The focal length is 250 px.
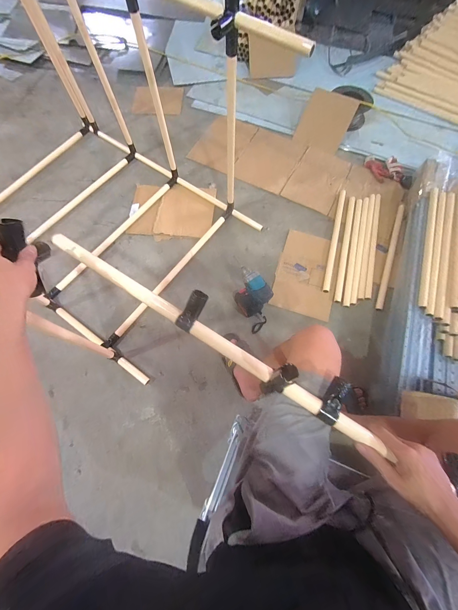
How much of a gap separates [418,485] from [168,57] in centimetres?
227.9

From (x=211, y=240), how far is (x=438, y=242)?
0.92m

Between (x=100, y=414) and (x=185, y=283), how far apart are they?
58.0 cm

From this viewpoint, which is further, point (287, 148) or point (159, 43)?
point (159, 43)

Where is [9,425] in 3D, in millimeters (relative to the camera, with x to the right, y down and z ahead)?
(-241, 133, 273)

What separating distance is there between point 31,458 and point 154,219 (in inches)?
43.15

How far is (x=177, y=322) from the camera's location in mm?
474

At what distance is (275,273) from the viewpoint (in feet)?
3.66

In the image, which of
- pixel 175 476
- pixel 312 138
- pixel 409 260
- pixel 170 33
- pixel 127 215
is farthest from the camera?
pixel 170 33

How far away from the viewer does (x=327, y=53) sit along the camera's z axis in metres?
1.54

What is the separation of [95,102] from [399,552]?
2.11m

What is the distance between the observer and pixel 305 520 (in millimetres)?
385

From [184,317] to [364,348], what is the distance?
33.11 inches

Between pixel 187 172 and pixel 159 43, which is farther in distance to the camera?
pixel 159 43

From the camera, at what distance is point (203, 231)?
3.779ft

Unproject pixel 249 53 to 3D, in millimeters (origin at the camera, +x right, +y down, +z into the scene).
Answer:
(123, -1500, 1477)

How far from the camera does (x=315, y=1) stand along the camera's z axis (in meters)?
1.59

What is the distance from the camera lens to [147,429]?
0.87m

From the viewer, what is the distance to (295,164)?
4.329 feet

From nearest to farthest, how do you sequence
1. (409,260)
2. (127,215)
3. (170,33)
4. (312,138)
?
(409,260) < (127,215) < (312,138) < (170,33)

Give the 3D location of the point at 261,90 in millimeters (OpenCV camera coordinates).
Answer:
(196, -1306, 1507)

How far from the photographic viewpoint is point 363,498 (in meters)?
0.44
